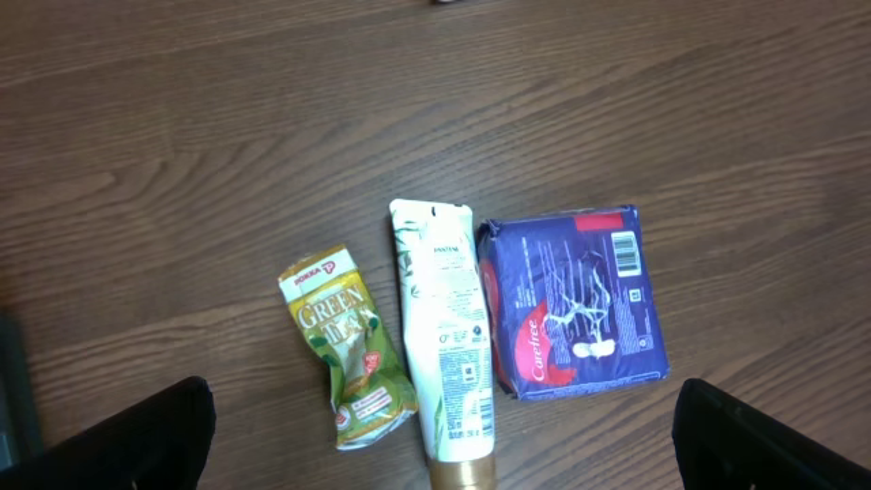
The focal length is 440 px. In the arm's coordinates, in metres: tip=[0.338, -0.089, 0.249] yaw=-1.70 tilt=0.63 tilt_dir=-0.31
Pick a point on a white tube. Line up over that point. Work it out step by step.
White tube: at (445, 332)
Spot straight below the gripper: (394, 344)
Offset right in the picture ≈ 0.036 m
Offset up in the picture ≈ 0.008 m
Picture right, in the arm's axes = (cos(yaw), sin(yaw)) = (cos(-1.70), sin(-1.70)) = (-0.129, -0.992)
Picture up, in the arm's axes = (-sin(yaw), cos(yaw)) = (0.992, -0.129)
Move = offset right · picture right + offset up · picture up = 0.036 · (-0.129, -0.992) + 0.008 · (0.992, -0.129) = (0.003, -0.037) m
New position = tip + move = (0.338, -0.089) + (0.003, -0.037) = (0.341, -0.126) m
Distance to move = √(0.003² + (-0.037)²) = 0.037 m
Lined up to begin with (within 0.02 m)? 0.037 ≥ 0.02, so no
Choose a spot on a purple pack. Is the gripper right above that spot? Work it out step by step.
Purple pack: at (579, 346)
Spot straight below the gripper: (394, 344)
Offset right in the picture ≈ 0.127 m
Offset up in the picture ≈ 0.000 m
Picture right, in the arm's axes = (cos(yaw), sin(yaw)) = (cos(-1.70), sin(-1.70)) = (-0.129, -0.992)
Picture up, in the arm's axes = (-sin(yaw), cos(yaw)) = (0.992, -0.129)
Move = offset right · picture right + offset up · picture up = 0.127 · (-0.129, -0.992) + 0.000 · (0.992, -0.129) = (-0.016, -0.126) m
New position = tip + move = (0.338, -0.089) + (-0.016, -0.126) = (0.322, -0.215) m
Distance to move = √((-0.016)² + (-0.126)²) = 0.127 m
Lined up (within 0.02 m)? 0.127 ≥ 0.02, so no
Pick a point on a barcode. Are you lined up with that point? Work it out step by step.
Barcode: at (628, 257)
Spot straight below the gripper: (394, 344)
Offset right in the picture ≈ 0.166 m
Offset up in the picture ≈ 0.063 m
Picture right, in the arm's axes = (cos(yaw), sin(yaw)) = (cos(-1.70), sin(-1.70)) = (-0.129, -0.992)
Picture up, in the arm's axes = (-sin(yaw), cos(yaw)) = (0.992, -0.129)
Move = offset right · picture right + offset up · picture up = 0.166 · (-0.129, -0.992) + 0.063 · (0.992, -0.129) = (0.041, -0.173) m
New position = tip + move = (0.338, -0.089) + (0.041, -0.173) = (0.379, -0.262) m
Distance to move = √(0.041² + (-0.173)²) = 0.178 m
Lined up (within 0.02 m)? 0.178 ≥ 0.02, so no
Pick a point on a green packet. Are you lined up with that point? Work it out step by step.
Green packet: at (324, 291)
Spot straight below the gripper: (394, 344)
Offset right in the picture ≈ -0.049 m
Offset up in the picture ≈ 0.035 m
Picture right, in the arm's axes = (cos(yaw), sin(yaw)) = (cos(-1.70), sin(-1.70)) = (-0.129, -0.992)
Picture up, in the arm's axes = (-sin(yaw), cos(yaw)) = (0.992, -0.129)
Move = offset right · picture right + offset up · picture up = -0.049 · (-0.129, -0.992) + 0.035 · (0.992, -0.129) = (0.041, 0.044) m
New position = tip + move = (0.338, -0.089) + (0.041, 0.044) = (0.379, -0.045) m
Distance to move = √(0.041² + 0.044²) = 0.060 m
Lined up (within 0.02 m)? 0.060 ≥ 0.02, so no
